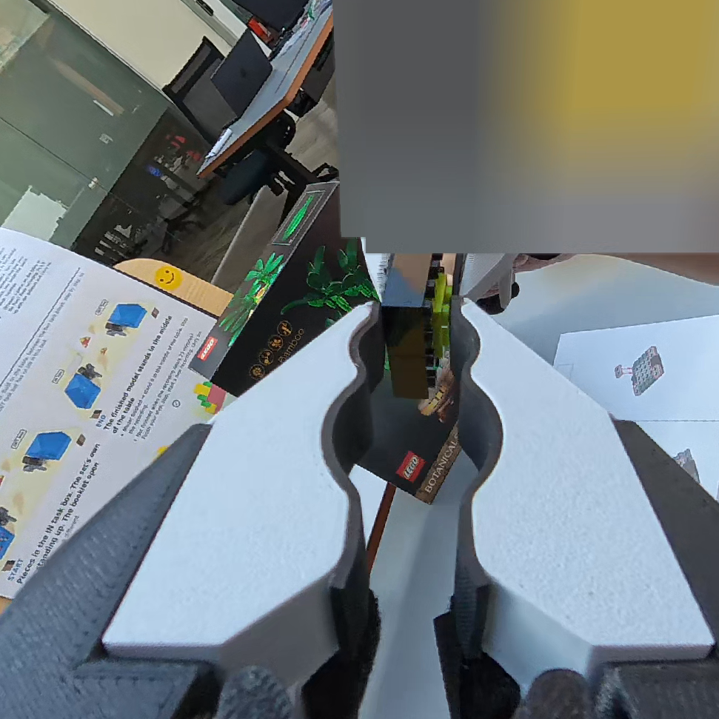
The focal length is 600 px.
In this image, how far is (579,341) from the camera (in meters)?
0.554

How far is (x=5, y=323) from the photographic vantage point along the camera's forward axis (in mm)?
553

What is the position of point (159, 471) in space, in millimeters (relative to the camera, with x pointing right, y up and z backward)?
(-28, -16, -90)

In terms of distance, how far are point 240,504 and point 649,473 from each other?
57 mm

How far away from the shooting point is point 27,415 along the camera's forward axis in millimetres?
532

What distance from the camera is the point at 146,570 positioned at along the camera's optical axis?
7.5 cm

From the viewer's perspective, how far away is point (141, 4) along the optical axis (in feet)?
15.838

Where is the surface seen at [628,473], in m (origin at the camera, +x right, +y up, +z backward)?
(0.039, -0.016, -0.081)

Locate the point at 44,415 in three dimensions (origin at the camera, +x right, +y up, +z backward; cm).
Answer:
(-26.1, -4.7, -53.6)

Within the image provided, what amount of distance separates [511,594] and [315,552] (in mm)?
24

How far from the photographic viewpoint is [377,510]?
0.646 m

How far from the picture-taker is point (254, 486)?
0.281 ft

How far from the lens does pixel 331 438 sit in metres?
0.094

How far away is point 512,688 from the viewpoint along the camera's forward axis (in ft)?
1.324
